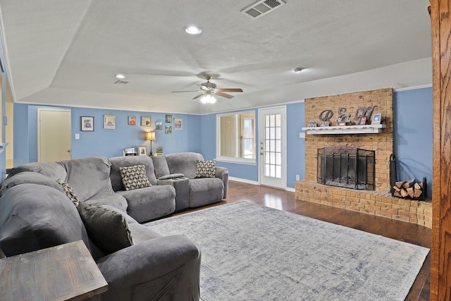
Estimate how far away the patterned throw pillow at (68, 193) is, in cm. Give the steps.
Endpoints: (59, 179), (77, 206)
True size ≈ 30.6 cm
Size in pixels = √((77 − 59)² + (206 − 179)²) = 32 px
Focal length ≈ 250 px
Distance from the camera = focal length × true size / size in pixels = 250 × 30.6 / 32 = 239.1 cm
